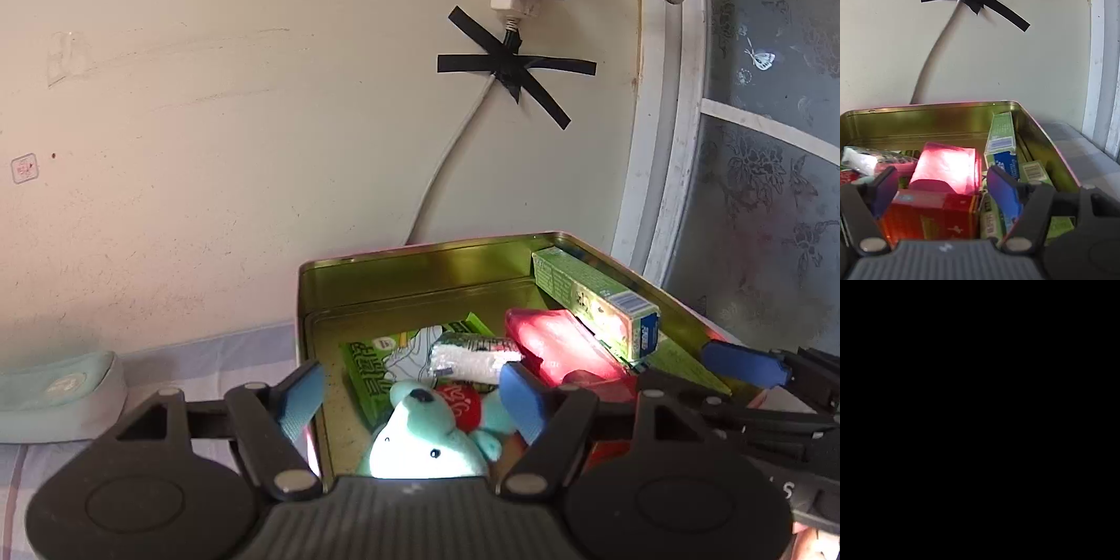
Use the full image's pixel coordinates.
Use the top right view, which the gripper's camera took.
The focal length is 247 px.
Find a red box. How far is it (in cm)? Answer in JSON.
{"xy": [950, 168], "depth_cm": 24.1}
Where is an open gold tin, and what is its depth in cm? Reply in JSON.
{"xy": [926, 108], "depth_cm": 39.1}
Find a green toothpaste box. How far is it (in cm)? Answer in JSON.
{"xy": [1001, 141], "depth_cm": 23.6}
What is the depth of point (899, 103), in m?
0.422
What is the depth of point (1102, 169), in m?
0.280
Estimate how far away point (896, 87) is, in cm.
41.2
